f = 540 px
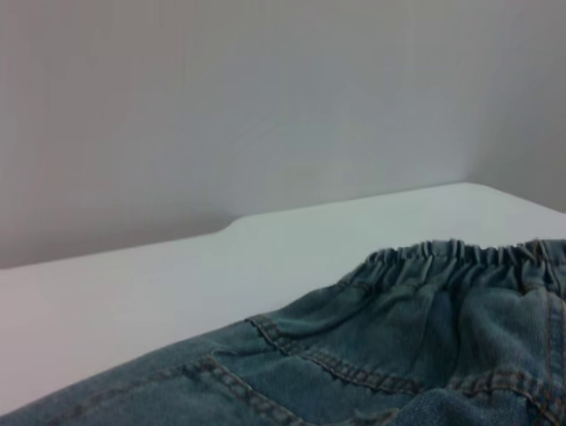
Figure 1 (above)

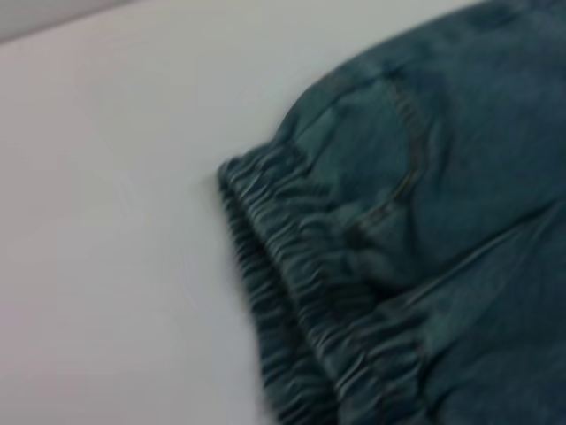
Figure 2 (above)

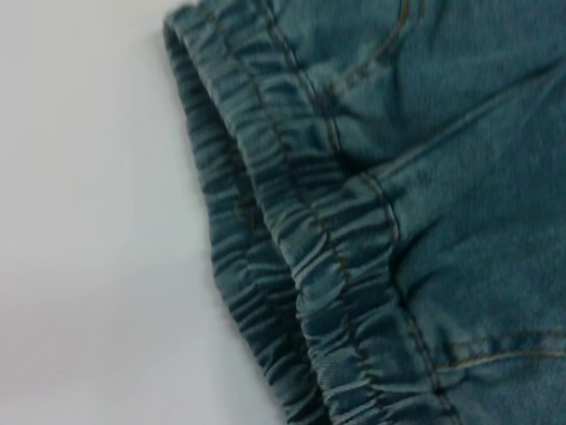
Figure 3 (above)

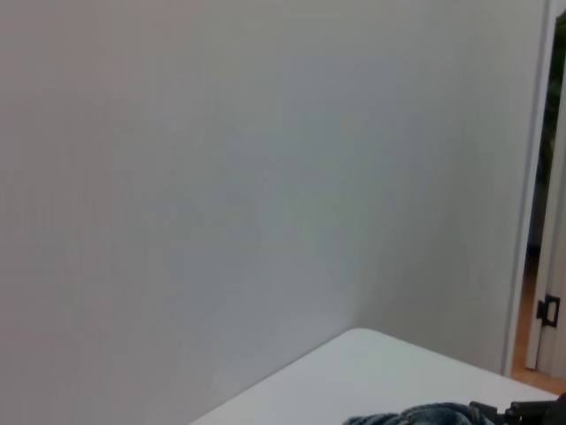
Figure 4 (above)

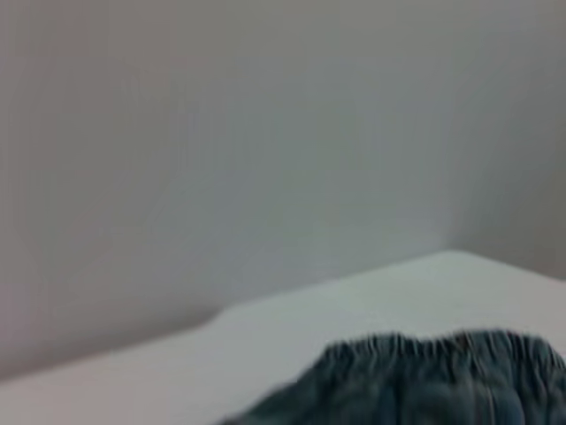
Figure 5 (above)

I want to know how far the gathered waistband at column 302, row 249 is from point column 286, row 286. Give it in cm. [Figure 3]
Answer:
2
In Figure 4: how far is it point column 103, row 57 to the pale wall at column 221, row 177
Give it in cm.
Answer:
15
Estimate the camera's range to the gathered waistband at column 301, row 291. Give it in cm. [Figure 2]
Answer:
24
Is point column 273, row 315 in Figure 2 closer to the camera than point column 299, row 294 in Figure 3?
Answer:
No.
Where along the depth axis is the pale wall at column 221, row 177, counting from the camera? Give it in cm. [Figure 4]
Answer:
50
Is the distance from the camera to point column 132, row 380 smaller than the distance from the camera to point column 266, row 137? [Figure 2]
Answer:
Yes.
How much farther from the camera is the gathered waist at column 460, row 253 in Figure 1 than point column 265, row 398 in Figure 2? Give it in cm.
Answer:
7
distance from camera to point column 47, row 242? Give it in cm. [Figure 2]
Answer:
28
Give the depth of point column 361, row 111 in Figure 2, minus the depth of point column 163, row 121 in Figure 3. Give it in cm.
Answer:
7
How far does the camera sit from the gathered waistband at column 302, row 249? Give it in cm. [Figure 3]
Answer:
19
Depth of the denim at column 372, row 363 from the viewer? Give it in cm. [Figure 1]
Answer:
28
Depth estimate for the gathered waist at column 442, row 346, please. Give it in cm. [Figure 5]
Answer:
34
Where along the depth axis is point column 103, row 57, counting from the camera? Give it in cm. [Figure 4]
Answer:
40
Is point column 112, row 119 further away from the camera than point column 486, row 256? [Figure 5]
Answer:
No.
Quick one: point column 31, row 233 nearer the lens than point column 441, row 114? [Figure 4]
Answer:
Yes.
